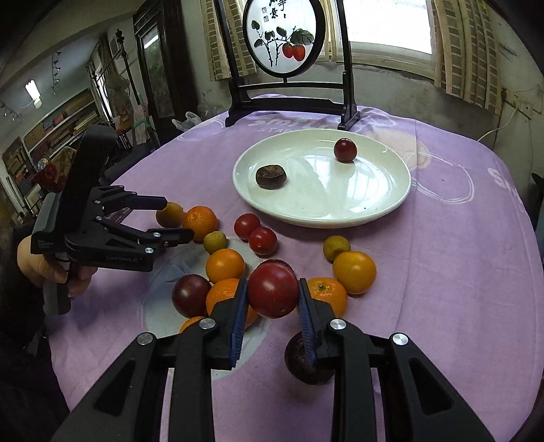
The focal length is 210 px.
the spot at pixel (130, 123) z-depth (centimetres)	189.8
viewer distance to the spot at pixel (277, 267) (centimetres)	11.5
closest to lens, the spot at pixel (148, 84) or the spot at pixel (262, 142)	spot at pixel (262, 142)
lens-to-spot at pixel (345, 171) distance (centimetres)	30.1
